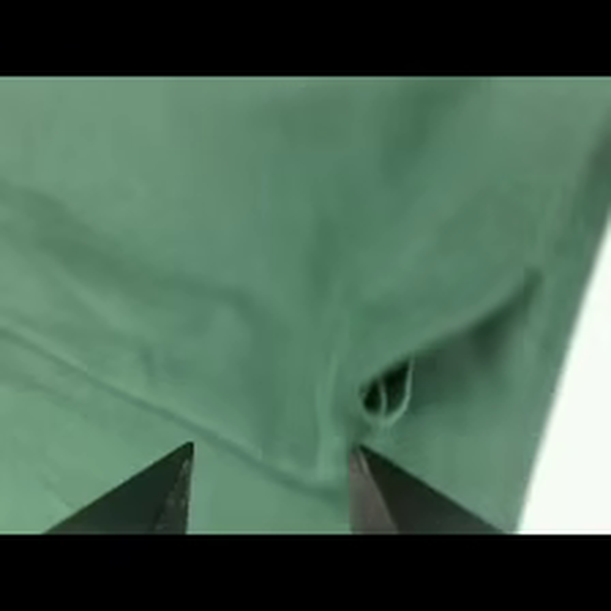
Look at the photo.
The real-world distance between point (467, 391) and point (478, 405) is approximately 0.6 centimetres.
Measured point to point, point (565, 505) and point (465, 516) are 10.2 centimetres apart.
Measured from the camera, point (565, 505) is 22.0 centimetres away.
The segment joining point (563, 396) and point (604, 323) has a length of 2.8 centimetres.
